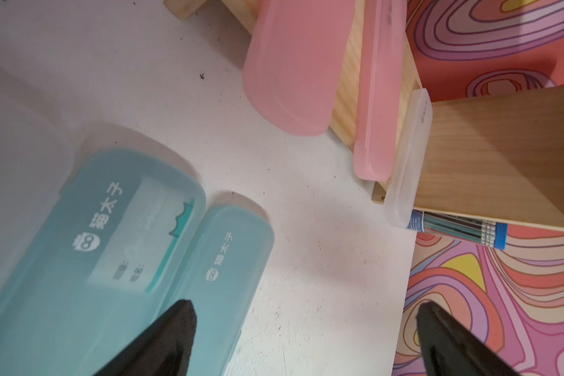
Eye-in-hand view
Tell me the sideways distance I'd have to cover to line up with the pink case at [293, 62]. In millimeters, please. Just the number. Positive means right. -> -12
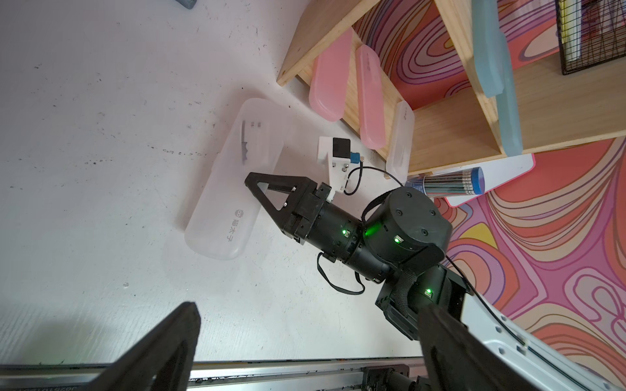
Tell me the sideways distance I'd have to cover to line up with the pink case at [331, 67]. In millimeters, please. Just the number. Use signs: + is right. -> 32
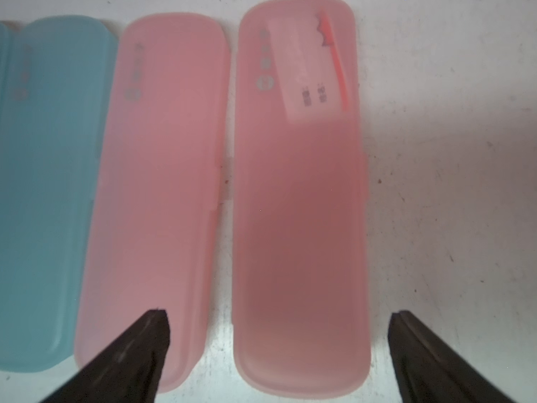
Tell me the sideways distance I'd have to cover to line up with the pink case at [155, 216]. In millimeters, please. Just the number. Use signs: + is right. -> -81
